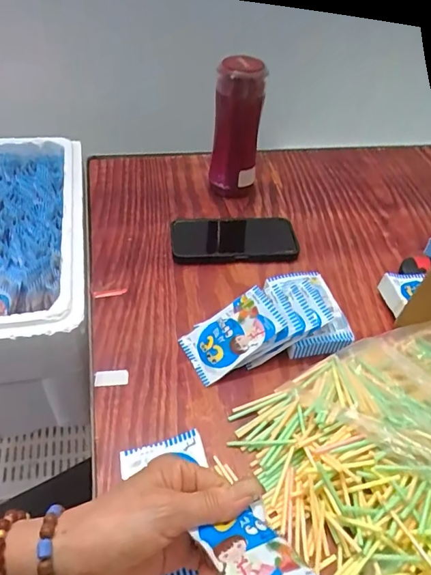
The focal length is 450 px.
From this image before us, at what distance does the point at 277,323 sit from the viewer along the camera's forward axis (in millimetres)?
464

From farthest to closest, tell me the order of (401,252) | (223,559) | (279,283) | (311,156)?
(311,156)
(401,252)
(279,283)
(223,559)

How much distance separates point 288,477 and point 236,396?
91 mm

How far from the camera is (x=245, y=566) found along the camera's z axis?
24.7 centimetres

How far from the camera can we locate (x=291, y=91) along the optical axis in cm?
82.8

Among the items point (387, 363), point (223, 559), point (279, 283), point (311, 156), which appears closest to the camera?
point (223, 559)

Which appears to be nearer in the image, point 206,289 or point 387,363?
point 387,363

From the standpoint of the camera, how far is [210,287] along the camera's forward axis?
56.2 cm

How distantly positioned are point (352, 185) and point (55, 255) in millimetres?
467

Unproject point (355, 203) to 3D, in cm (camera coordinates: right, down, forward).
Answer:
(21.6, -13.0, 69.8)

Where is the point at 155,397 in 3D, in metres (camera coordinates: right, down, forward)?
(-0.059, 0.107, 0.440)

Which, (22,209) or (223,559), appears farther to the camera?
(22,209)

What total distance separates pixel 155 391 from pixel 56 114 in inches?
16.31

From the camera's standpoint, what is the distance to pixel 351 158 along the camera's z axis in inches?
30.64

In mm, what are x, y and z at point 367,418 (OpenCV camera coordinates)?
(132, 114, 394)

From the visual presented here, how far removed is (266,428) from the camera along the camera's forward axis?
41.8 cm

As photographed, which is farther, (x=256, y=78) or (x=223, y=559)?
(x=256, y=78)

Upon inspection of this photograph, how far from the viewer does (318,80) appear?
0.835m

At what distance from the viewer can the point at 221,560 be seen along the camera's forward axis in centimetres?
25.6

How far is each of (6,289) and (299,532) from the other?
1.419 ft

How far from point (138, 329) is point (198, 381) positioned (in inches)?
3.67

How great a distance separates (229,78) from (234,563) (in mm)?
534

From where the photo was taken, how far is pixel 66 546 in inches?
10.17
